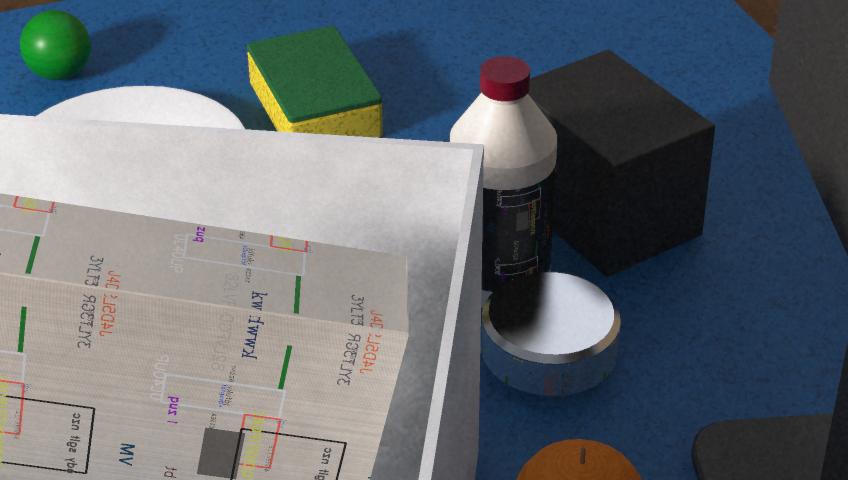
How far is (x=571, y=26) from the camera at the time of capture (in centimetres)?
135.8

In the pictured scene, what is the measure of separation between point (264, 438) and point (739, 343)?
383 mm

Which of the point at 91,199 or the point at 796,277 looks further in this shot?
the point at 796,277

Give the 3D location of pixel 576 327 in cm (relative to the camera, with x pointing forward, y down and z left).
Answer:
(101.6, 5.3, -9.2)

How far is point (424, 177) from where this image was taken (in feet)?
2.816

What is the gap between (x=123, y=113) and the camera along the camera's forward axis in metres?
1.245

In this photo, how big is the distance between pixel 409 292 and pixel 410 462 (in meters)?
0.120

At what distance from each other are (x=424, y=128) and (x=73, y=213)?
1.661 ft

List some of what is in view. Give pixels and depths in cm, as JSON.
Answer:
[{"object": "can", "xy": [550, 334], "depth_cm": 101.1}, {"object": "bottle", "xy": [512, 173], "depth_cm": 101.5}]

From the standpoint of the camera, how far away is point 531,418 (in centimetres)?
100.5

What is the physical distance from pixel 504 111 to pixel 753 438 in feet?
0.796

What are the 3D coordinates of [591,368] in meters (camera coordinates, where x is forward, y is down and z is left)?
(1.008, 0.077, -0.101)

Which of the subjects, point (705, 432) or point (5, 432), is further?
point (705, 432)

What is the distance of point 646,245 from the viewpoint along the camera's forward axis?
1112mm

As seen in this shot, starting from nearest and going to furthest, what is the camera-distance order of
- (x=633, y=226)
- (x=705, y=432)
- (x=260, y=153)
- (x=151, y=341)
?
(x=151, y=341) → (x=260, y=153) → (x=705, y=432) → (x=633, y=226)

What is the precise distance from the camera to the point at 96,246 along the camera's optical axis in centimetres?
75.6

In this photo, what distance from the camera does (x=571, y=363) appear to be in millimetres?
998

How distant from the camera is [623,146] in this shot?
1066 mm
